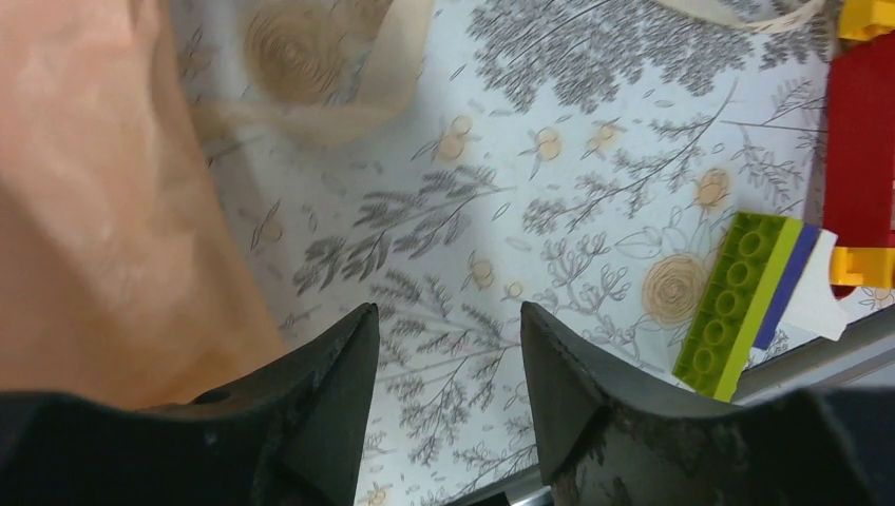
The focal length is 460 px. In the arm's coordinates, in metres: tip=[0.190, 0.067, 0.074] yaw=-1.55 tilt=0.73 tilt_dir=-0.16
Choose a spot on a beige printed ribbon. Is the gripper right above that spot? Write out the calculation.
Beige printed ribbon: pixel (775, 26)
Where the gripper would land: (427, 272)
Error right in the picture ≈ 0.174 m
Error up in the picture ≈ 0.118 m
Picture right, in the arm's axes = (cos(yaw), sin(yaw)) = (cos(-1.55), sin(-1.55)) = (0.021, -1.000)
Picture up, in the arm's axes = (-sin(yaw), cos(yaw)) = (1.000, 0.021)
Move = error right * picture right + error up * picture up = 0.174 * (0.021, -1.000) + 0.118 * (1.000, 0.021) = (0.122, -0.172) m
New position = tip + move = (0.190, 0.067) + (0.122, -0.172) = (0.312, -0.105) m
Distance to move = sqrt(0.122^2 + (-0.172)^2) = 0.211 m
Lined up (within 0.02 m)? 0.211 >= 0.02, so no
